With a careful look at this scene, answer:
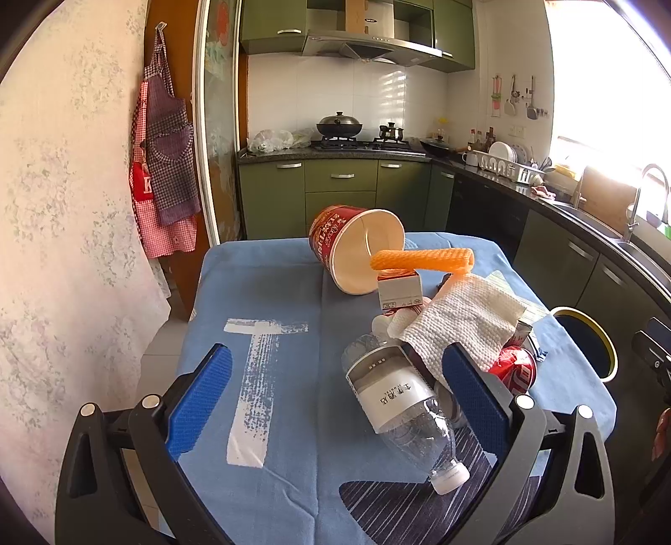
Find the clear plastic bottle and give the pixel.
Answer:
(404, 412)

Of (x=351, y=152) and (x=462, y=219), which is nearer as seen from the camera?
(x=462, y=219)

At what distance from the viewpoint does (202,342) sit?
30.8cm

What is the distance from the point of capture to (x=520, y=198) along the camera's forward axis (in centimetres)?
88.5

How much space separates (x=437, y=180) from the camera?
5.023ft

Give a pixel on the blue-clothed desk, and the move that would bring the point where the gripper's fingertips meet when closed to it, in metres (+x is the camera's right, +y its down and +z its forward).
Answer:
(268, 285), offset (-0.106, -0.020, 0.284)

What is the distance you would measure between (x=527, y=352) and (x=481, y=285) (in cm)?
9.8

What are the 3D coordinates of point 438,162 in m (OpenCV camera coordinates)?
(0.686, -0.748, 1.481)

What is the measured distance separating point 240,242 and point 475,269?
1.584ft

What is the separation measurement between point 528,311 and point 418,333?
0.299m

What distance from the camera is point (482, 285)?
266 millimetres

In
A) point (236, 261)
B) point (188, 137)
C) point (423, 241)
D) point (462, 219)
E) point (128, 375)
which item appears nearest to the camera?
point (236, 261)

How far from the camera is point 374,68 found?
1558mm

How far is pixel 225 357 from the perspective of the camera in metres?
0.104

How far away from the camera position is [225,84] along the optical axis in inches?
40.47

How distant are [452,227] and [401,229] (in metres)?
1.264

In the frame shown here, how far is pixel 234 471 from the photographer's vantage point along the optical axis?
0.174 m

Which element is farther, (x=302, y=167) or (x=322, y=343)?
(x=302, y=167)

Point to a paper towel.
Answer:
(461,323)

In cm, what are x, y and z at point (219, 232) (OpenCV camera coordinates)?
(-50.0, -19.5, 104.6)
